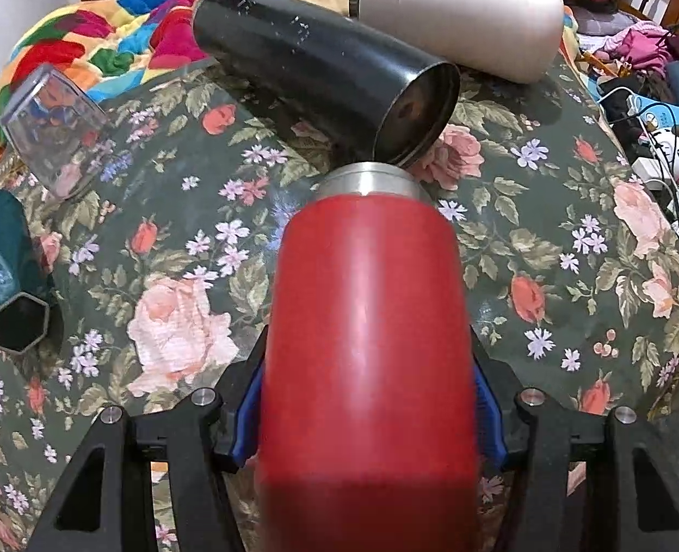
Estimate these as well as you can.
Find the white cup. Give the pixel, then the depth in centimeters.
455,11, 14.4 centimeters
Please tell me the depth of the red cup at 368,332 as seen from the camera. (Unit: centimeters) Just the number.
7.4
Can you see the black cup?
yep
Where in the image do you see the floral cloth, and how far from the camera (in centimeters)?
559,245, 14.1 centimeters
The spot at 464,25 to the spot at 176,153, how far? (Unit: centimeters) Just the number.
19.3
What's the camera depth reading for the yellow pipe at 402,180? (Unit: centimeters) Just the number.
yellow pipe not visible
